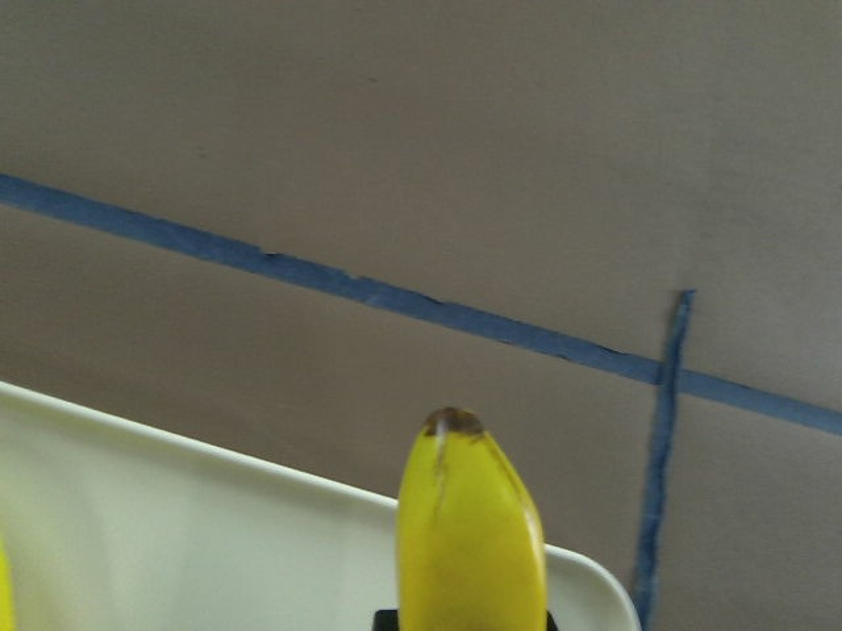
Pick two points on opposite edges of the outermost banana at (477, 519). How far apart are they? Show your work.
Real size ≈ 2.9 cm
Endpoints: (397, 519), (538, 519)
Size in pixels = 538 - 397 = 141 px
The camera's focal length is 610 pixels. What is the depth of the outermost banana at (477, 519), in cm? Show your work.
Distance from the camera = focal length * real size / size in pixels = 610 * 2.9 / 141 = 12.5 cm
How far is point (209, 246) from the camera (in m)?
0.220
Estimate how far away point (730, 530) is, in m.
0.260
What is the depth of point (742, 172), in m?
0.282
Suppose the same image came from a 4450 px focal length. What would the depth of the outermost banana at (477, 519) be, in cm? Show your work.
Distance from the camera = focal length * real size / size in pixels = 4450 * 2.9 / 141 = 91.5 cm
